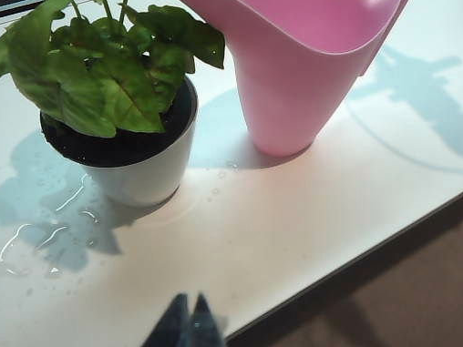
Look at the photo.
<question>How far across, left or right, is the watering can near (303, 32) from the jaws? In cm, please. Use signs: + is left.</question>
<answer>-7.9</answer>
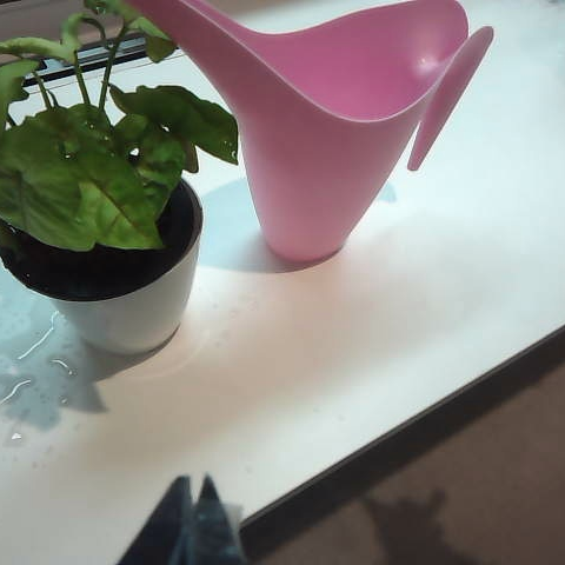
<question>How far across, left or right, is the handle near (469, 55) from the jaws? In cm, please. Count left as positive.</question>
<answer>-16.6</answer>
